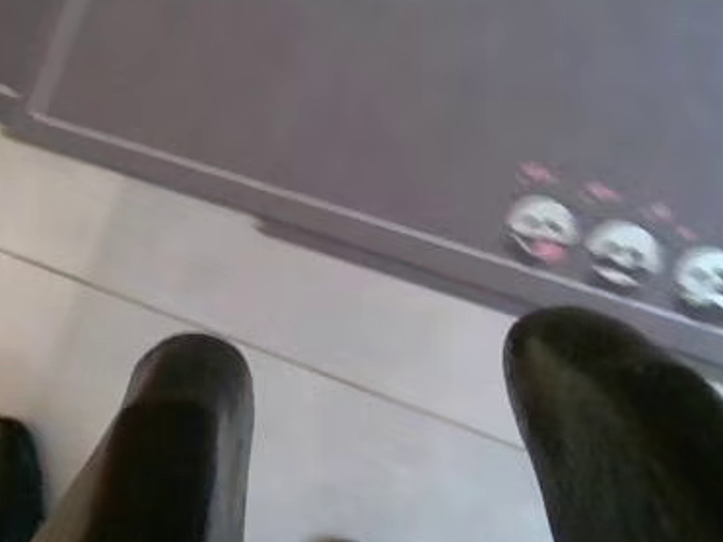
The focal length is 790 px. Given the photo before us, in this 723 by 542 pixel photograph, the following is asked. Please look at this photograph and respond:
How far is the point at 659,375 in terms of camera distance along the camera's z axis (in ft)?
0.260

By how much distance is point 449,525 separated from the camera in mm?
599

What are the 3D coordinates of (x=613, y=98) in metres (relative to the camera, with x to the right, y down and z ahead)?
(0.193, -0.132, 0.635)

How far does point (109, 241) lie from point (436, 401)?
30.5 centimetres

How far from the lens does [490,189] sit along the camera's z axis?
63.4cm

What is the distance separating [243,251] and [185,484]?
59.6 cm

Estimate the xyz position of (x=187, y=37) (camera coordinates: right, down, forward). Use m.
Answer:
(-0.150, -0.198, 0.677)

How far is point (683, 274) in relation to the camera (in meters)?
0.613

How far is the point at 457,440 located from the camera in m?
0.611

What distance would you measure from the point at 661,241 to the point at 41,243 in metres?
0.506

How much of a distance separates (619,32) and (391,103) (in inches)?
7.21

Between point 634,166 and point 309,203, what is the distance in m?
0.253

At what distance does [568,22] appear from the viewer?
649mm

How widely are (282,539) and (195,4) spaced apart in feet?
1.490

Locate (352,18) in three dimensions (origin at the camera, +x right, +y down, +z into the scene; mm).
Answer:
(-9, -207, 665)

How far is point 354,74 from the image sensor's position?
65.7 cm

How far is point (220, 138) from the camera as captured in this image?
0.659 metres

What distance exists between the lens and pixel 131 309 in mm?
649
